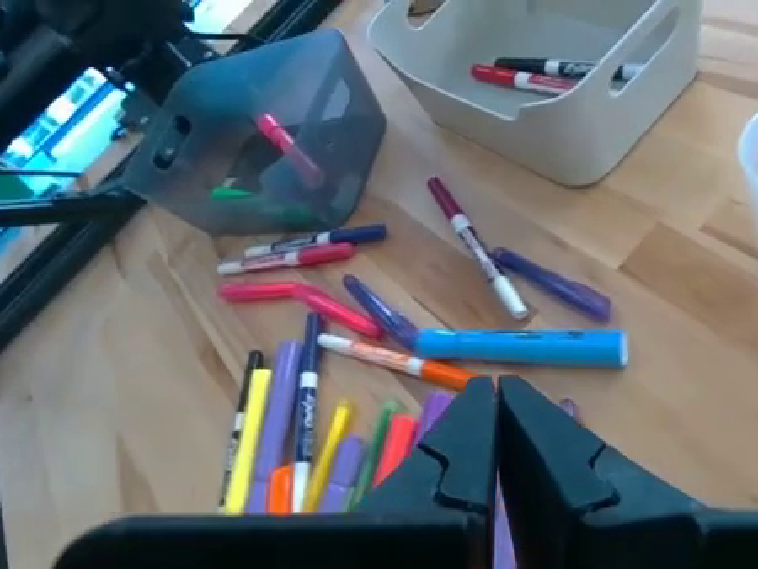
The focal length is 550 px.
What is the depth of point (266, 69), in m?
0.454
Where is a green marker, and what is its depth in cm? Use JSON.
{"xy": [391, 409], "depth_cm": 32.8}
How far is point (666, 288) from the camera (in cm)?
29.1
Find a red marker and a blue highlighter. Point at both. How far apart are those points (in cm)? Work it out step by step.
Red marker: pixel (523, 81), depth ~ 39.6 cm
Blue highlighter: pixel (560, 347), depth ~ 28.6 cm
Difference across the image ~ 18.4 cm
Depth difference = 39.6 - 28.6 = 11.0 cm
Distance = sqrt(difference across the image**2 + depth difference**2) = sqrt(18.4**2 + 11.0**2) = 21.4 cm
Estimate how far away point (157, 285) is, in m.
0.499
